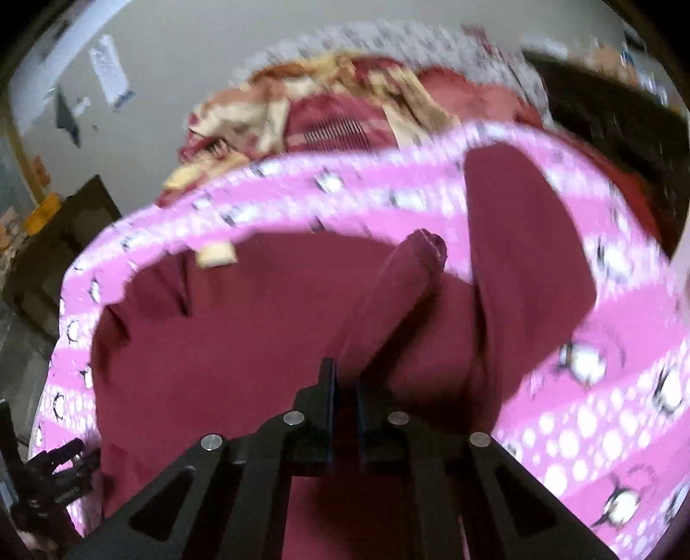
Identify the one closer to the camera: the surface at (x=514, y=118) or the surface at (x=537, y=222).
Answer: surface at (x=537, y=222)
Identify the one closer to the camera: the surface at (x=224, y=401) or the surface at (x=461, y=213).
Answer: surface at (x=224, y=401)
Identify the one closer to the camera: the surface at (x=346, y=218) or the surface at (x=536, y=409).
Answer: surface at (x=536, y=409)
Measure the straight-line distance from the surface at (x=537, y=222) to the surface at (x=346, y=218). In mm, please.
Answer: 192
